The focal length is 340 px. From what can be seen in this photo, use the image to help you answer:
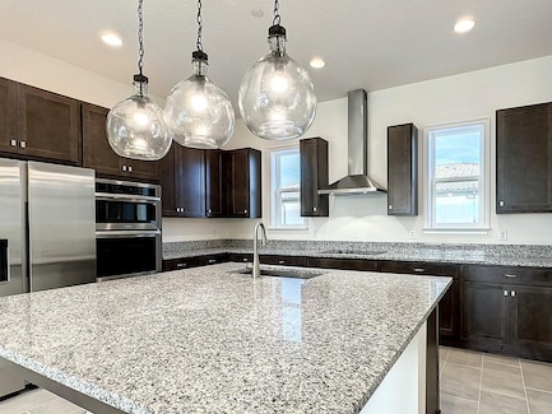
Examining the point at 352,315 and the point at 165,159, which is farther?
the point at 165,159

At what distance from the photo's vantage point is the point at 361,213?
174 inches

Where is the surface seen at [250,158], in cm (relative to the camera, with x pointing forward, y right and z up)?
(515, -33, 68)

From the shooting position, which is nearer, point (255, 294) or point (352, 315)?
point (352, 315)

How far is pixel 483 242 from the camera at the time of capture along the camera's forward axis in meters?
3.54

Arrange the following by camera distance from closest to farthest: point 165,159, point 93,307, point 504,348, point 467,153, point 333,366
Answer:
point 333,366 < point 93,307 < point 504,348 < point 467,153 < point 165,159

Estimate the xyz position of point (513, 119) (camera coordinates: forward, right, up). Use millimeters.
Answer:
(3073, 2258, 831)

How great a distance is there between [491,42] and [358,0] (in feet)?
4.74

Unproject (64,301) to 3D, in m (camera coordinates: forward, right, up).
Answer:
(1.74, -0.99, -0.46)

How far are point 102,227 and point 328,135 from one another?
9.54 ft

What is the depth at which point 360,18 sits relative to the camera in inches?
112

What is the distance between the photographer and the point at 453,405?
2136mm

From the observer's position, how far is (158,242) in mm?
3901

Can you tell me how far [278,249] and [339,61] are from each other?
8.27ft

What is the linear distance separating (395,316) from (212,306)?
78 cm

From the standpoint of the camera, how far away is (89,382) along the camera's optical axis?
0.82m

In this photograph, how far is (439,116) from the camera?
390cm

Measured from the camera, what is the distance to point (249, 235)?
18.1 ft

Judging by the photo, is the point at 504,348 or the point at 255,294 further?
the point at 504,348

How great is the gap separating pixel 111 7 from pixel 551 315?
4.36 m

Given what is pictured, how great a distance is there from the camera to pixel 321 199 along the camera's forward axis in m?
4.55

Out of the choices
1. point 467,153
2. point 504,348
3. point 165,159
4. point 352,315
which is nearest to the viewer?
point 352,315

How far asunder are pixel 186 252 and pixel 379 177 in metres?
2.86
